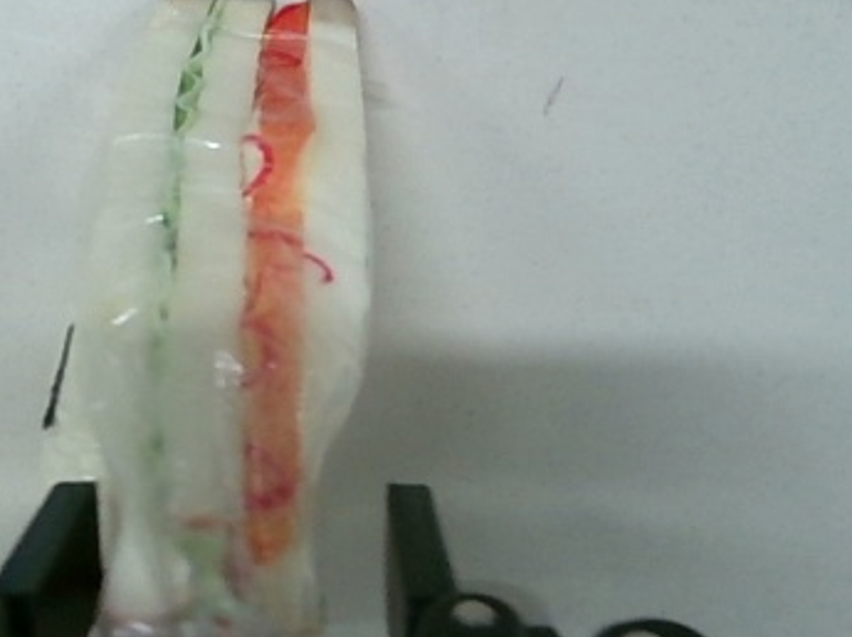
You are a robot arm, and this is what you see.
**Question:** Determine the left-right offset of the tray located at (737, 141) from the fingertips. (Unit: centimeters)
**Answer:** 11.6 to the right

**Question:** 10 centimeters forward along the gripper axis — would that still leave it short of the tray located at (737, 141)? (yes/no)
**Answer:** no

